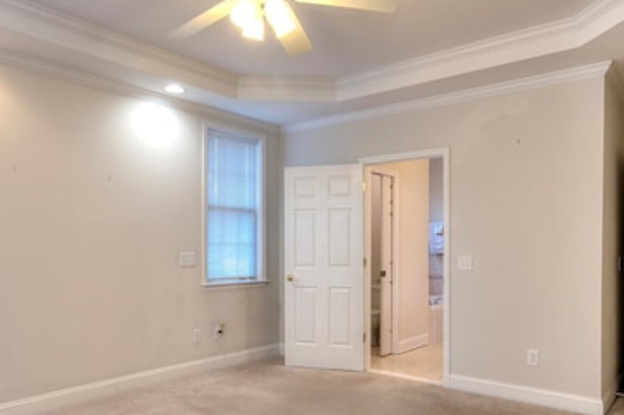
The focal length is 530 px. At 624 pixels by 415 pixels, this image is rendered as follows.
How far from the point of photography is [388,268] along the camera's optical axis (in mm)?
6089

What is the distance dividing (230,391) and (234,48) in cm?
273

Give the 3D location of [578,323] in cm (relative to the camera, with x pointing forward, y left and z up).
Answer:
(402, -196, -87)

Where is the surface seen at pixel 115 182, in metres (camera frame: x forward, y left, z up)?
(4.28, 1.60, 0.20)

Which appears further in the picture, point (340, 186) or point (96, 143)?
point (340, 186)

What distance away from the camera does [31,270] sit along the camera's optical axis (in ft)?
12.1

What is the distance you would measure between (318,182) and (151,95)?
5.91ft

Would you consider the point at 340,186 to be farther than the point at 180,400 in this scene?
Yes

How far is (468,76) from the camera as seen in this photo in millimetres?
4291

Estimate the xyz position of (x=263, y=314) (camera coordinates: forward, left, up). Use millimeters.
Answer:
(5611, 529, -1154)

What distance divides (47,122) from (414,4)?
8.74 feet

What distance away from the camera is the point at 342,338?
5.21 m

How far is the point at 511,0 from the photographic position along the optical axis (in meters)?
3.45

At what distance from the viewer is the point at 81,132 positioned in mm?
4076

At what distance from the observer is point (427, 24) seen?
12.3ft

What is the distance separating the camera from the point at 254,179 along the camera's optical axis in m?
5.74

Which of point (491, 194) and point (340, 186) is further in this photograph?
point (340, 186)

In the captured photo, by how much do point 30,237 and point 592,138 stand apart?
4.12 meters

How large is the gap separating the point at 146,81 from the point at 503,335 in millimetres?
3519

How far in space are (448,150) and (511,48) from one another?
1.01 m

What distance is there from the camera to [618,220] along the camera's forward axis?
180 inches
